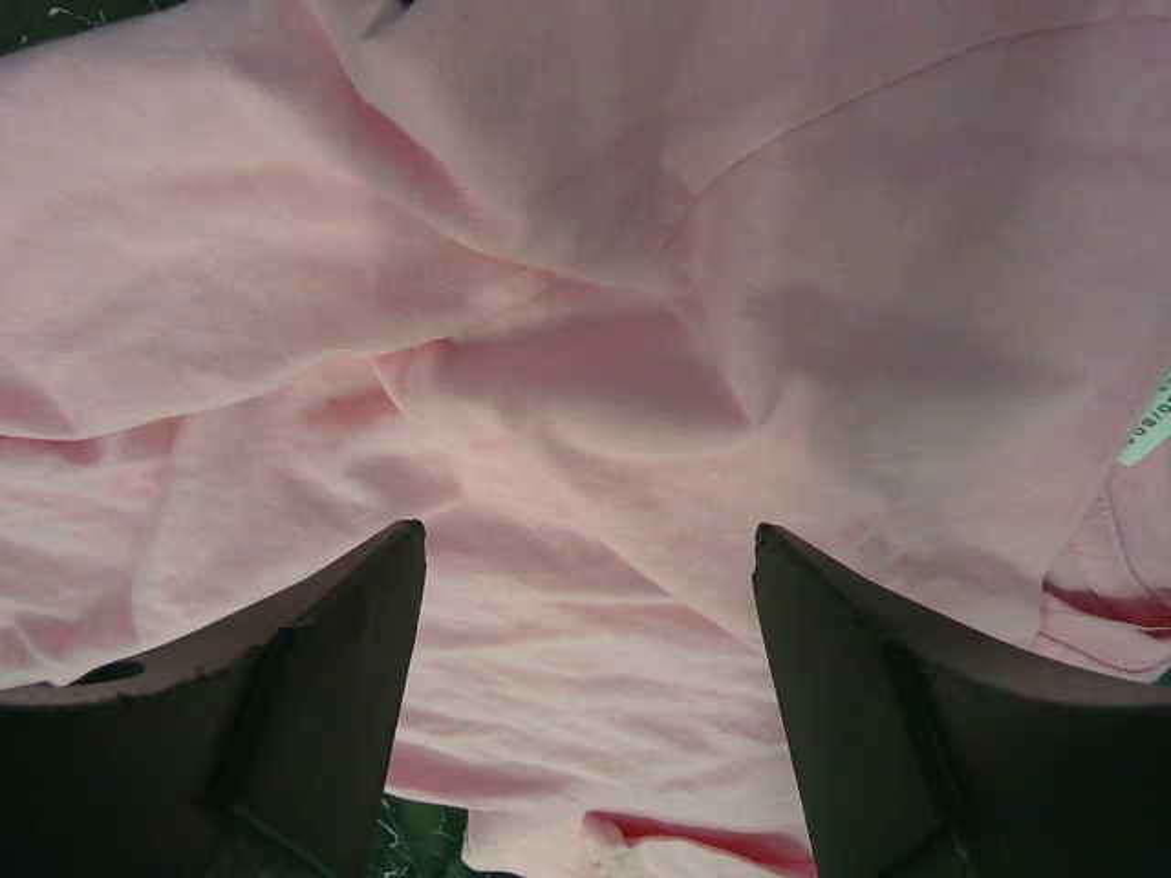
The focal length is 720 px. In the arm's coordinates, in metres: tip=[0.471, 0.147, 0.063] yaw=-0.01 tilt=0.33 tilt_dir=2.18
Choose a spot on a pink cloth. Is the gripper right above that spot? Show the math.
Pink cloth: at (595, 288)
Spot straight below the gripper: (618, 427)
Offset right in the picture: about -0.007 m
Offset up in the picture: about 0.034 m
Picture right, in the arm's axes = (cos(yaw), sin(yaw)) = (cos(-0.01), sin(-0.01)) = (1.000, -0.010)
Picture up, in the arm's axes = (-sin(yaw), cos(yaw)) = (0.010, 1.000)
Move = offset right * picture right + offset up * picture up = -0.007 * (1.000, -0.010) + 0.034 * (0.010, 1.000) = (-0.007, 0.034) m
Goal = tip + move = (0.471, 0.147) + (-0.007, 0.034) = (0.464, 0.181) m
Distance to move = sqrt((-0.007)^2 + 0.034^2) = 0.035 m
Lined up (within 0.02 m)? 0.035 >= 0.02, so no
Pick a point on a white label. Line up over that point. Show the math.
White label: at (1140, 447)
Spot straight below the gripper: (618, 427)
Offset right in the picture: about 0.124 m
Offset up in the picture: about 0.003 m
Picture right, in the arm's axes = (cos(yaw), sin(yaw)) = (cos(-0.01), sin(-0.01)) = (1.000, -0.010)
Picture up, in the arm's axes = (-sin(yaw), cos(yaw)) = (0.010, 1.000)
Move = offset right * picture right + offset up * picture up = 0.124 * (1.000, -0.010) + 0.003 * (0.010, 1.000) = (0.124, 0.002) m
Goal = tip + move = (0.471, 0.147) + (0.124, 0.002) = (0.595, 0.149) m
Distance to move = sqrt(0.124^2 + 0.002^2) = 0.124 m
Lined up before moving (within 0.02 m)? 0.124 >= 0.02, so no
